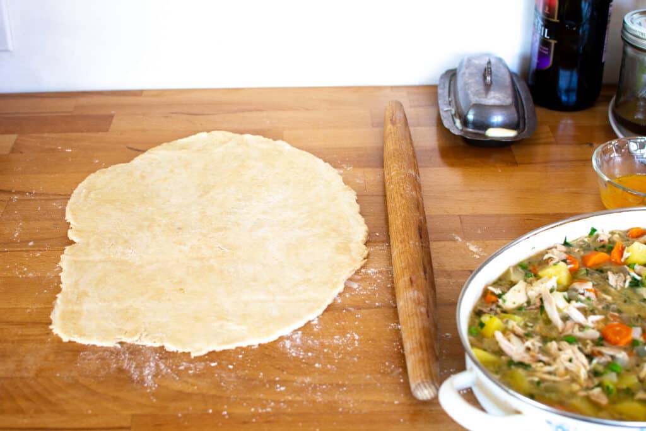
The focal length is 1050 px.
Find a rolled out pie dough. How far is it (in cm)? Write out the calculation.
Position in the image: (206, 245)
Opposite edges: (61, 276), (358, 214)
Span in the image = √((358 - 61)² + (276 - 214)²) = 303 px
True span ≈ 35.2 cm
Distance from the camera = focal length · true span / span in the image = 1050 · 35.2 / 303 = 122.0 cm
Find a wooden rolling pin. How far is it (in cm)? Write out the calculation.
Position in the image: (409, 253)
Opposite edges: (394, 101), (428, 398)
Span in the image = √((428 - 394)² + (398 - 101)²) = 299 px
True span ≈ 32.9 cm
Distance from the camera = focal length · true span / span in the image = 1050 · 32.9 / 299 = 115.5 cm
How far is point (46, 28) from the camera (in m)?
1.495
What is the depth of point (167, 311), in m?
1.135
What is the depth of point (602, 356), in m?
0.990
